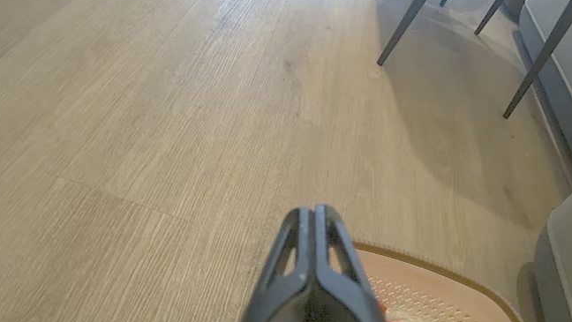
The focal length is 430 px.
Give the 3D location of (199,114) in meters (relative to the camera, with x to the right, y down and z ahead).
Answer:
(-0.153, -0.084, 0.775)

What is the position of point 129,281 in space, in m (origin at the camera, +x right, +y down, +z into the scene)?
(-0.189, 0.146, 0.536)

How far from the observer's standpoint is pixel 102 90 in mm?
744

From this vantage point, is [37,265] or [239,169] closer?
[37,265]

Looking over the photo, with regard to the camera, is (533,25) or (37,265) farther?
(533,25)

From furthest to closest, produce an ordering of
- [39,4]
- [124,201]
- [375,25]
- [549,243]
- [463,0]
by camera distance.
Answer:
[463,0] → [375,25] → [39,4] → [549,243] → [124,201]

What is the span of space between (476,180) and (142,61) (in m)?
0.720

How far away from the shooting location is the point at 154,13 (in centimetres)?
93.1

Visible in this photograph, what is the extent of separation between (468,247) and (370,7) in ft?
2.731

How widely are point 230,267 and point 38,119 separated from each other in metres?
0.366

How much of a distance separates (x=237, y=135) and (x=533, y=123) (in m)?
0.881

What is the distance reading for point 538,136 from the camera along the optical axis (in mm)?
1124

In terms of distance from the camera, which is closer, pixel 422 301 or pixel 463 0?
pixel 422 301

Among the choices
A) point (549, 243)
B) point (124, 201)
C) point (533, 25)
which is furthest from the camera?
point (533, 25)

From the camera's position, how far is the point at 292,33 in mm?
1059

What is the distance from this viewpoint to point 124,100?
744 mm

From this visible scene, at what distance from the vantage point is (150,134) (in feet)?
2.331

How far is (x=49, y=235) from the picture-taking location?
547 mm

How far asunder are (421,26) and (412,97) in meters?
0.414

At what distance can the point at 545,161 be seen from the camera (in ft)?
3.436

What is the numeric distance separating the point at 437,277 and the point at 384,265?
0.068 meters

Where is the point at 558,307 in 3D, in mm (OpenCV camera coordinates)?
(412, 223, 611)

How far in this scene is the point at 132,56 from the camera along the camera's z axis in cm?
82.1
